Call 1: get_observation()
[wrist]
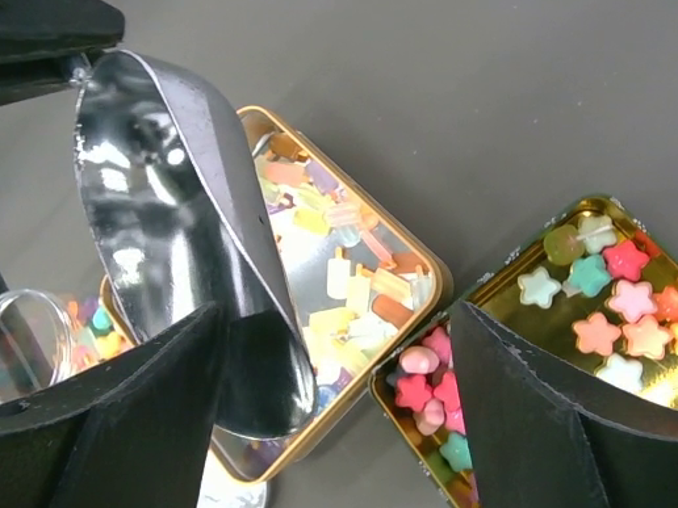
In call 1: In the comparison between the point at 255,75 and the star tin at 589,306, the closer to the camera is the star tin at 589,306.
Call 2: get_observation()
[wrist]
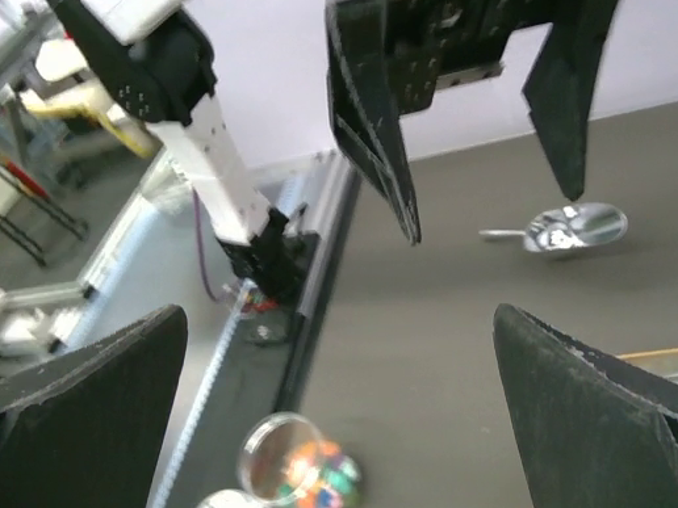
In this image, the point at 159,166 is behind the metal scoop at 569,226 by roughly 24.8 in.
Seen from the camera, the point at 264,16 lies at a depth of 31.2 in.
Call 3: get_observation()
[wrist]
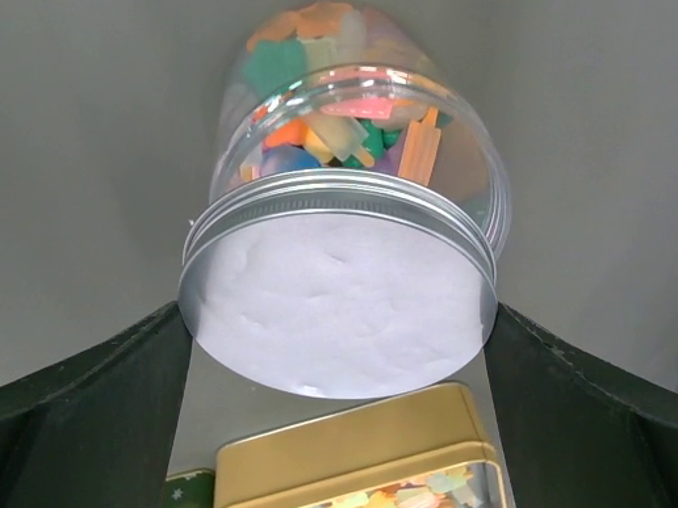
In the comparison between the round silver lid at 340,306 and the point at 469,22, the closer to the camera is the round silver lid at 340,306.
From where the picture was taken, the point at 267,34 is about 7.0 in away.
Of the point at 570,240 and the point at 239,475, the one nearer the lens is the point at 570,240.
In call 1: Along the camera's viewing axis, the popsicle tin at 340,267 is 14.1 in out.
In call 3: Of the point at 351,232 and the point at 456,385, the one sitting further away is the point at 456,385.
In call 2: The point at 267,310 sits 29.6 in from the camera.
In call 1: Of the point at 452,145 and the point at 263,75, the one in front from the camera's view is the point at 452,145.
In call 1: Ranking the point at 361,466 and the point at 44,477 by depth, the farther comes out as the point at 361,466.
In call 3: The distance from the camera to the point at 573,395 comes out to 3.5 in.
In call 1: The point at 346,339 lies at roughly 13.8 in from the camera.
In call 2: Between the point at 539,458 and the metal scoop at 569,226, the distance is 19.6 in.
